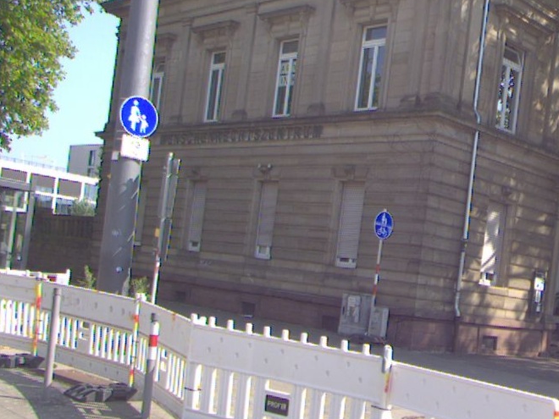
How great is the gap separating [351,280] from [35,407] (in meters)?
12.9

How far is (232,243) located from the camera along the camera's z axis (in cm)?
2499

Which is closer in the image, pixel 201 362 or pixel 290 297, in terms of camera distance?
pixel 201 362

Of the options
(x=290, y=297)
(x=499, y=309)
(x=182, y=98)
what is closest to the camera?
(x=499, y=309)

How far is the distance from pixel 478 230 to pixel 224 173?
8.50 metres

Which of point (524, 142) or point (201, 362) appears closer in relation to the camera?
point (201, 362)

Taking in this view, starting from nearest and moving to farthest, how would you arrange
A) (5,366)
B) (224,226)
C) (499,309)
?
(5,366), (499,309), (224,226)

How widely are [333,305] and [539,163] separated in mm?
6576

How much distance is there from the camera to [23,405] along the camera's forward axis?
8.74 m

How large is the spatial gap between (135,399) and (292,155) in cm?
1450

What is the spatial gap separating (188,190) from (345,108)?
7.16 meters

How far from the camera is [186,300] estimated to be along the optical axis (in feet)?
86.7

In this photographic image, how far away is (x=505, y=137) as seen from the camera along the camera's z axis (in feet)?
67.0

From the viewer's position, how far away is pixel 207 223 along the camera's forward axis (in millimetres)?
26080

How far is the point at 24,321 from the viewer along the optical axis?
11396 millimetres

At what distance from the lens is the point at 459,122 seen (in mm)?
19387

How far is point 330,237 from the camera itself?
21.7 meters

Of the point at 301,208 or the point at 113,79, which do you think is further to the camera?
the point at 113,79

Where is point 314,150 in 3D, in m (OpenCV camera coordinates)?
(0.98, -1.48, 22.53)

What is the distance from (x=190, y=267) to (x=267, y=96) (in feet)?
18.3

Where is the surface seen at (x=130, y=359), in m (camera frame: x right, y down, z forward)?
(-1.60, 1.60, 9.65)

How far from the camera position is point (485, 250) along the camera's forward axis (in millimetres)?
20935

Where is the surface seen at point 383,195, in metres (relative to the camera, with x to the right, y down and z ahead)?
(2.51, -0.35, 20.28)
